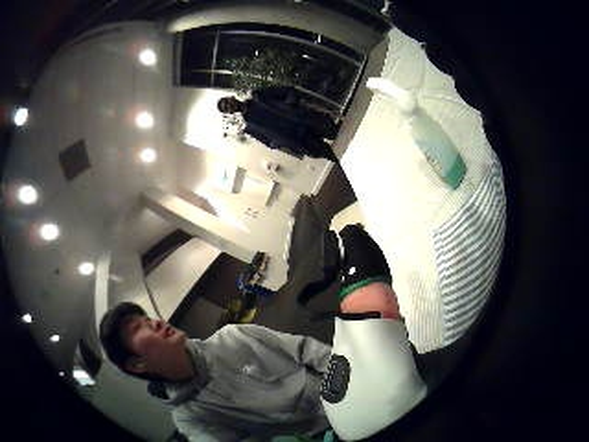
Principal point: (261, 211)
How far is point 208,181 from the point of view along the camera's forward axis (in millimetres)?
3953

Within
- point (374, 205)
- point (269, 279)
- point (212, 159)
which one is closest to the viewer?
point (374, 205)

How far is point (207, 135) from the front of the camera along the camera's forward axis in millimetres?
2948

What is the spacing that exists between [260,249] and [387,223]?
9.261 feet

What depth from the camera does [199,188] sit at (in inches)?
165.23

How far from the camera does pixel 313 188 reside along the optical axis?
300.5 centimetres

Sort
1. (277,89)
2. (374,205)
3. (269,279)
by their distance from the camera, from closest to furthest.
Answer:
(374,205) < (277,89) < (269,279)

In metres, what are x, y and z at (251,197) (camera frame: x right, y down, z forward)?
(-0.274, -0.362, 3.898)

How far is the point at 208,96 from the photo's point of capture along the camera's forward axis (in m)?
2.424

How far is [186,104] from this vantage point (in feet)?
8.542

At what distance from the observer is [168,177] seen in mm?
4048

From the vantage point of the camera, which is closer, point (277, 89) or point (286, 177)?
point (277, 89)

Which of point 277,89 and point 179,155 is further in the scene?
point 179,155

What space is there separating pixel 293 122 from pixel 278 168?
2.004 meters

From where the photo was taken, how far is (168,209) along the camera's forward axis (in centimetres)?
317.4

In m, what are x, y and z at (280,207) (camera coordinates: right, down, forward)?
(0.522, -0.106, 3.803)

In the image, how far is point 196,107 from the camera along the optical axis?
261.7 centimetres

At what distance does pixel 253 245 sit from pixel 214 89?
136.78 inches

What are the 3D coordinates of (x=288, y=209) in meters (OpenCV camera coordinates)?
(0.716, -0.056, 3.770)

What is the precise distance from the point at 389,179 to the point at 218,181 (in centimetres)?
396.9

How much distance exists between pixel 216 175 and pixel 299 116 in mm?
3210

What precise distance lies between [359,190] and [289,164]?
2664 mm

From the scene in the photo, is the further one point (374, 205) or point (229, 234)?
point (229, 234)
